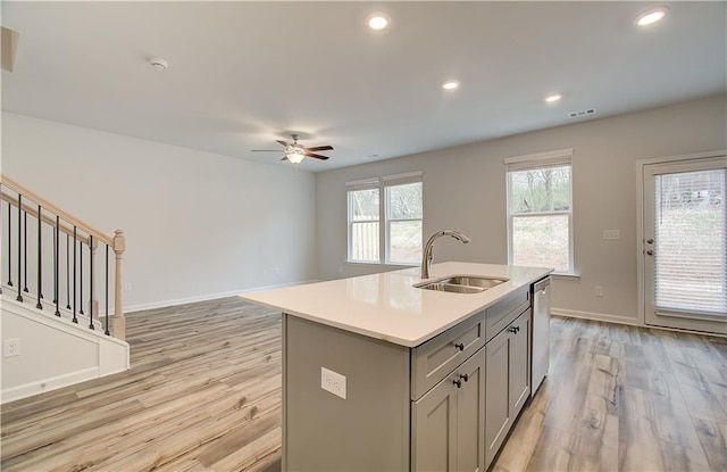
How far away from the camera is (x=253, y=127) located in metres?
4.22

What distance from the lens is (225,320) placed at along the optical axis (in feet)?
14.0

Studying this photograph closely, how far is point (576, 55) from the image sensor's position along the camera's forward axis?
2.56m

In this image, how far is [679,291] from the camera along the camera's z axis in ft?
11.9

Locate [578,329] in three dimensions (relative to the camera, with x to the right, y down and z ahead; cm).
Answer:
(257, 111, 377)

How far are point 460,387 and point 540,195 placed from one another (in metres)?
4.12

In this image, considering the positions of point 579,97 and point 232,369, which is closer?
point 232,369

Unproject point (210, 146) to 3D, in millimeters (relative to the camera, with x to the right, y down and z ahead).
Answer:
(-2466, -1448, 5105)

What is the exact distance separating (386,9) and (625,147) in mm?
3636

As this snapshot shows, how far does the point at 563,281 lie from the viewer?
436cm

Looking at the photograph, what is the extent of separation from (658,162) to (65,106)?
682 cm

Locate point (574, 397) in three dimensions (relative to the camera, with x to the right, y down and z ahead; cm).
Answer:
(150, 115, 225)

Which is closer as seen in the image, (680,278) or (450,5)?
(450,5)

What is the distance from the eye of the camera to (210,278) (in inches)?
219

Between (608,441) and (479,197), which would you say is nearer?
(608,441)

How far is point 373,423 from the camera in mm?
1097

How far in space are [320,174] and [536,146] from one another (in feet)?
14.6

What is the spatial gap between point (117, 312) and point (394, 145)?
4.19 meters

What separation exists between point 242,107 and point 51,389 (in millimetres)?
3013

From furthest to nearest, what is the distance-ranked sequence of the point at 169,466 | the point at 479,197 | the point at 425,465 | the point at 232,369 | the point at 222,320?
the point at 479,197
the point at 222,320
the point at 232,369
the point at 169,466
the point at 425,465

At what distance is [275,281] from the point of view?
659cm

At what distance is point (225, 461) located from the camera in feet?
5.41

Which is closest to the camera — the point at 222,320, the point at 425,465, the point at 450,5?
the point at 425,465
